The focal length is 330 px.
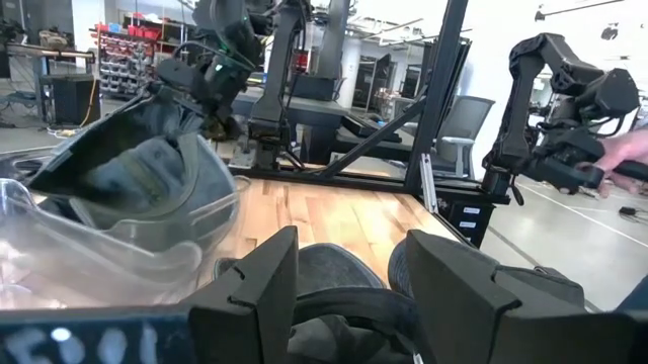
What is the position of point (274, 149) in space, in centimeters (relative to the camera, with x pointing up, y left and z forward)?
(8.3, 11.9, 75.1)

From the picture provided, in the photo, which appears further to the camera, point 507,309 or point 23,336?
point 507,309

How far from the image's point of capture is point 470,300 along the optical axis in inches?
2.79

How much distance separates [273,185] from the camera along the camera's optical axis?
2.480ft

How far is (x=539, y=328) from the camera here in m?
0.05

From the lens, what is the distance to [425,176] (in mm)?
835

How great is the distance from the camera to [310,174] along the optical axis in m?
0.82

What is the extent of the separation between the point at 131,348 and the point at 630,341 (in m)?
0.06

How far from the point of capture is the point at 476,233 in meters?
0.94

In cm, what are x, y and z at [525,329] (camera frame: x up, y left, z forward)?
(-2.5, -3.4, 5.5)

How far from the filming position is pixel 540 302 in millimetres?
62

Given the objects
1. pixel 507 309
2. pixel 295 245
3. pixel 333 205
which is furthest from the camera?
pixel 333 205

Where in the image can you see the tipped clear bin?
(122,253)

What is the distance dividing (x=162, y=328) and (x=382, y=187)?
0.85 m

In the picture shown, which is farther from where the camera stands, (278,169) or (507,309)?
(278,169)

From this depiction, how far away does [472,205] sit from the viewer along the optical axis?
3.006 feet

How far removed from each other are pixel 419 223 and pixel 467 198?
11.06 inches

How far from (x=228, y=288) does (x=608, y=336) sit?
60 mm
